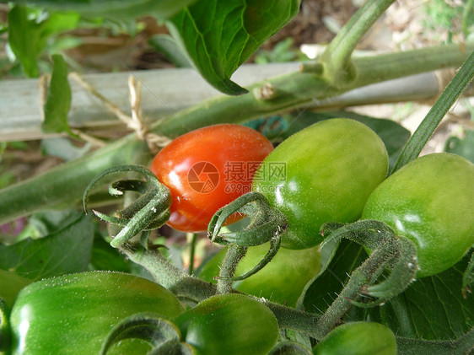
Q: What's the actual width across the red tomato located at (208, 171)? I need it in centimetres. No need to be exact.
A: Somewhere near 2 centimetres.
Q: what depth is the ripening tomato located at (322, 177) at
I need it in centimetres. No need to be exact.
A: About 15 centimetres.
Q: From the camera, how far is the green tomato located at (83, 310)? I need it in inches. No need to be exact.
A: 5 inches from the camera.
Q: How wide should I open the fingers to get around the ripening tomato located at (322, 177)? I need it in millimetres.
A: I'd put it at 24 millimetres.
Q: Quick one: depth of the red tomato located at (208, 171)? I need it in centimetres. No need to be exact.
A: Approximately 17 centimetres.
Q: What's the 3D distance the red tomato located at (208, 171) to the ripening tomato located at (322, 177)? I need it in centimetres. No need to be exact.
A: It's about 3 centimetres.
